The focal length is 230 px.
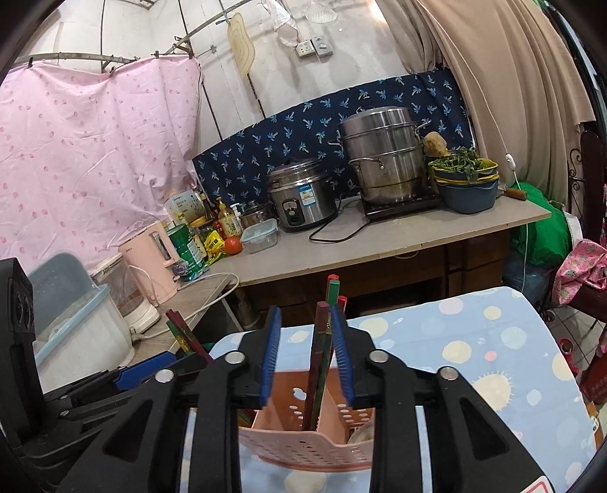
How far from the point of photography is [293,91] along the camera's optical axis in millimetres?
1008

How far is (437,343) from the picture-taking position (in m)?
0.309

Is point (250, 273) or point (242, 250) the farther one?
point (242, 250)

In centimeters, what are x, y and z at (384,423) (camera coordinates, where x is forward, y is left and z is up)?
(4.8, -2.1, -4.5)

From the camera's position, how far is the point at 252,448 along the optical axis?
19.7 centimetres

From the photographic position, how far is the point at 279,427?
212 mm

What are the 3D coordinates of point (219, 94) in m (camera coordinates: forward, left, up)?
(1.053, 0.490, 0.916)

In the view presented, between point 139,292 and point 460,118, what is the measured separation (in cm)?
140.3

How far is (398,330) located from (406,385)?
1.140 ft

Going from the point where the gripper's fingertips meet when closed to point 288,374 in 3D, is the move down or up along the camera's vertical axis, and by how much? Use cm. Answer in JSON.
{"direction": "down", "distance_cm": 7.5}

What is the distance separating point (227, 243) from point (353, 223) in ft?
1.683

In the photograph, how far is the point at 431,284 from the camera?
0.822 meters

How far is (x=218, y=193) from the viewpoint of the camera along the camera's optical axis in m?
1.243

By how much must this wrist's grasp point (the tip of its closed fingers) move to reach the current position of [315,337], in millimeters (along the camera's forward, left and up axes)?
(29, -6, -21)

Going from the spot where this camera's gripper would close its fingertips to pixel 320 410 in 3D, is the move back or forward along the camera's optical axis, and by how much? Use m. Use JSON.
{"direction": "forward", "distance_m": 0.045}

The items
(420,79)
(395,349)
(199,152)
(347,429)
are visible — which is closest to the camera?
(347,429)

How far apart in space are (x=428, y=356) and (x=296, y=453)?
0.237 metres

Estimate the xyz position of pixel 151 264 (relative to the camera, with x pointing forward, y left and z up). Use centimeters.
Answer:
(63.9, 49.2, -3.0)

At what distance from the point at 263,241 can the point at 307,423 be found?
2.391 ft

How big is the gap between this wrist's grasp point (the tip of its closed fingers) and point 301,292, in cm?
69.7

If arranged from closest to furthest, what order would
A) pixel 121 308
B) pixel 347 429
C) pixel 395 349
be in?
pixel 347 429 < pixel 395 349 < pixel 121 308

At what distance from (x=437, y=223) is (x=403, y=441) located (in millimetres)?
704

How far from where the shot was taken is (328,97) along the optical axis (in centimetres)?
90.2

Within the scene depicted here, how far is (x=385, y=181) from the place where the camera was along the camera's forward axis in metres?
0.709

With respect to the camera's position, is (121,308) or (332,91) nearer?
(121,308)

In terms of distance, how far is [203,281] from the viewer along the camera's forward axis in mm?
726

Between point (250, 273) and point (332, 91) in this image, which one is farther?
point (332, 91)
